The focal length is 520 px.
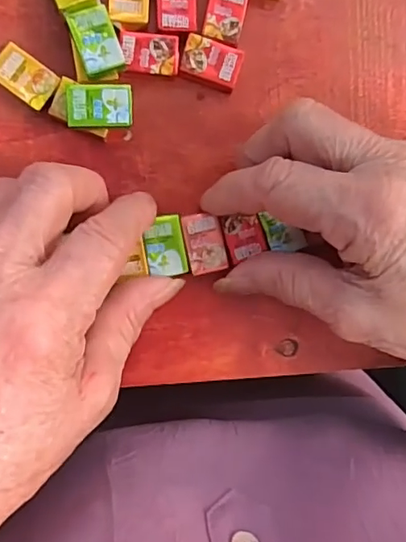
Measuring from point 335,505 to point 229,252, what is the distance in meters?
0.117

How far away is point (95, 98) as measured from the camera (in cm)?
20.5

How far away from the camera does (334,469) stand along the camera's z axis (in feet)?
0.790

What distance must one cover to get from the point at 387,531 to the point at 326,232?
0.411ft

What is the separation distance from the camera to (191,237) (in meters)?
0.220

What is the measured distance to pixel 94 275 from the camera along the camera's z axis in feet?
0.565

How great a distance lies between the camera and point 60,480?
9.38 inches

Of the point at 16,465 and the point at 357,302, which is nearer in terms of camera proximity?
the point at 16,465

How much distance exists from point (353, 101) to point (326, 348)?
0.114 metres

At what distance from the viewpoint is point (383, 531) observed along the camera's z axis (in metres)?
0.213

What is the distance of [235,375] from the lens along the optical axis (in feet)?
0.769

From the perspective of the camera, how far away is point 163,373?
22.9 cm

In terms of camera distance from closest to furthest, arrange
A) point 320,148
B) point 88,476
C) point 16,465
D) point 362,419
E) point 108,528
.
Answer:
1. point 16,465
2. point 320,148
3. point 108,528
4. point 88,476
5. point 362,419

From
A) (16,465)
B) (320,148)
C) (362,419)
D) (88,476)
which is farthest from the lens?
(362,419)

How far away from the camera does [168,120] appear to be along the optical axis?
225 mm

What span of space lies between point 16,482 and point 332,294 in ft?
0.411

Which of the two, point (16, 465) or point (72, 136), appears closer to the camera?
point (16, 465)

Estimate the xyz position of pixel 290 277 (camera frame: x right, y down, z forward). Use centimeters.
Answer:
(3.5, 0.2, 20.8)

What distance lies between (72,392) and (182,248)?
7.6cm

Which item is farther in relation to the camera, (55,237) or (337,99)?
(337,99)

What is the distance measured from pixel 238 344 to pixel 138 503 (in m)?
0.079

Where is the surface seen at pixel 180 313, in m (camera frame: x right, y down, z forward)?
(-0.010, 0.018, 0.229)

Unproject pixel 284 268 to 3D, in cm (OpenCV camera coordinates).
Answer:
(3.3, -0.1, 20.9)
